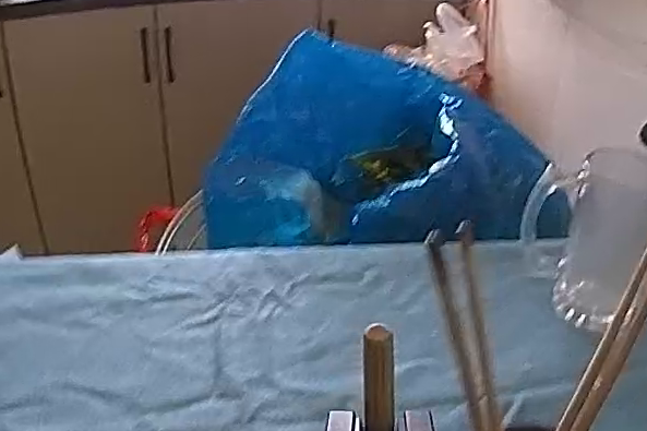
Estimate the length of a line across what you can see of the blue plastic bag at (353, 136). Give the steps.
Actual size ≈ 38.7 cm
Opposite edges: (226, 140), (519, 132)
Size in pixels = √((519 − 226)² + (140 − 132)²) = 293 px
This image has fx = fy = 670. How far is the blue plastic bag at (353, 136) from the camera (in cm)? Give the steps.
Depth = focal length × actual size ÷ size in pixels = 670 × 38.7 ÷ 293 = 88.5 cm
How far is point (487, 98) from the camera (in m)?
1.38
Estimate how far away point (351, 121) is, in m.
0.89
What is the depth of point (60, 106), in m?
1.43
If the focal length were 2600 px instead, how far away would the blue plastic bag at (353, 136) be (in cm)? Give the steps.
Depth = focal length × actual size ÷ size in pixels = 2600 × 38.7 ÷ 293 = 343.4 cm
